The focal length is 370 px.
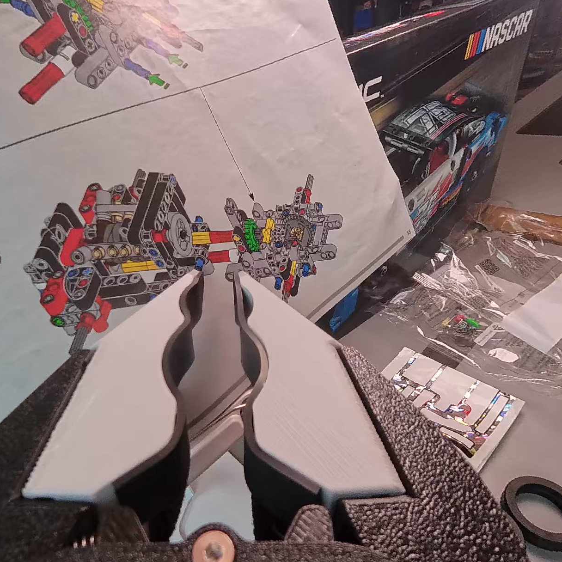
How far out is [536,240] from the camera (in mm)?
480

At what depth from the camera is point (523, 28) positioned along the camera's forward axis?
15.71 inches

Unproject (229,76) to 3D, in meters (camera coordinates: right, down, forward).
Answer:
(-0.026, -0.090, 0.175)

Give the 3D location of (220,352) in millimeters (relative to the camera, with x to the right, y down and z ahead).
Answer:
(-28, 32, 154)

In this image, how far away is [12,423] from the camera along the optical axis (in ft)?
0.21

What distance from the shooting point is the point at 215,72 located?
0.17m

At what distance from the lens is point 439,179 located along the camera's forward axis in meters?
0.41

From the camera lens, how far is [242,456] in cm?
31.2

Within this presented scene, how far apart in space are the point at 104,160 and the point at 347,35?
31.7 centimetres

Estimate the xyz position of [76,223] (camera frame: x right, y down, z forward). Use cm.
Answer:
(-7.2, -1.9, 12.2)

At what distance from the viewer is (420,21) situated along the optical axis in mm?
333

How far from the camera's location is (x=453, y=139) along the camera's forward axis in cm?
39.6

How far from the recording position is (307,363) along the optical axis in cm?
9.1
